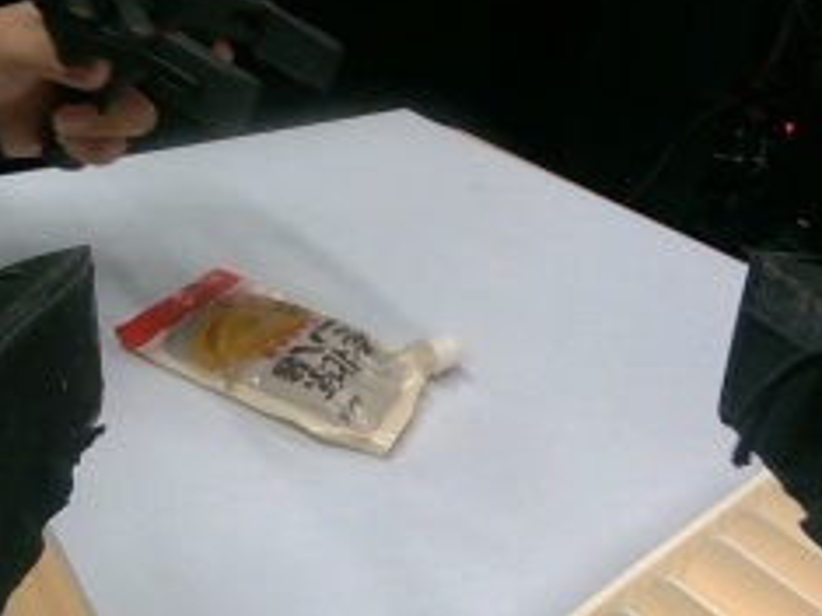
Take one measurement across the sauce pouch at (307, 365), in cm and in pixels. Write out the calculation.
Real span ≈ 16.2 cm
Edge pixels: (140, 313), (417, 400)
Span in the image = √((417 - 140)² + (400 - 313)²) = 290 px
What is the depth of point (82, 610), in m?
0.275
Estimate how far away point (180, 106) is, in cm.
28.5
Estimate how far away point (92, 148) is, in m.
0.370
